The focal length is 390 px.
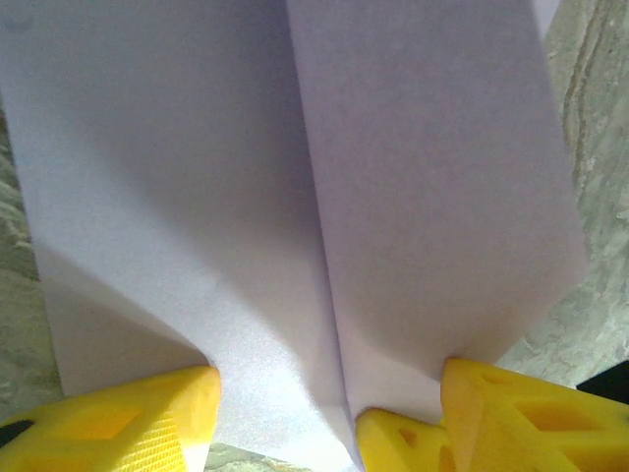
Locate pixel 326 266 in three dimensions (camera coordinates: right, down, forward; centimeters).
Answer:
(0.2, 0.7, 8.9)

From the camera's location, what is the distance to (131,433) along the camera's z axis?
0.06 meters

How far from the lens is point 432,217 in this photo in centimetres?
8.3

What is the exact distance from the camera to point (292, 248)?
0.269 feet

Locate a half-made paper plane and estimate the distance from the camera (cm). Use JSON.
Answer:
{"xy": [296, 197], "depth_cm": 7.6}

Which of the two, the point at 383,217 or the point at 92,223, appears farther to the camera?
the point at 383,217

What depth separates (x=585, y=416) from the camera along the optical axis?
6.4 cm

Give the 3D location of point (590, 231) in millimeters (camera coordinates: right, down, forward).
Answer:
(118, -2, 166)

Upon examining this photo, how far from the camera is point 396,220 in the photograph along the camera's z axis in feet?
0.27

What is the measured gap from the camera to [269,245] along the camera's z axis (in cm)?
7.9

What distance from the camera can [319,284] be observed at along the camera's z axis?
91 millimetres

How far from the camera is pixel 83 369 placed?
73 millimetres

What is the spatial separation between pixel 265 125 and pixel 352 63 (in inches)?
0.71

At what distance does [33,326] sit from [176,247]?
26mm

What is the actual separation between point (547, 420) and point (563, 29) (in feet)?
0.29

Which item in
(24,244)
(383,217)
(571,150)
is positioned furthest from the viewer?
(571,150)

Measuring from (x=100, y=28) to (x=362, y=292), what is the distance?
0.224ft
